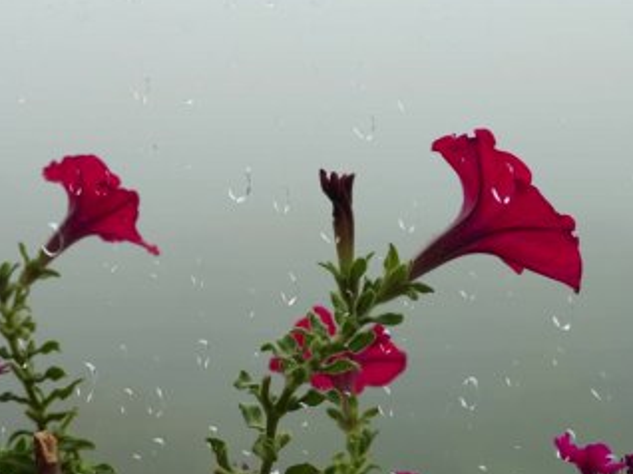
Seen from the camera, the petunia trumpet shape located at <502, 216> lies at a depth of 660 mm.
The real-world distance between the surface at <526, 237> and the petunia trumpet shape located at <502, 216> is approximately 12 mm.
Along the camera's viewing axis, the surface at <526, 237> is 662 mm out.
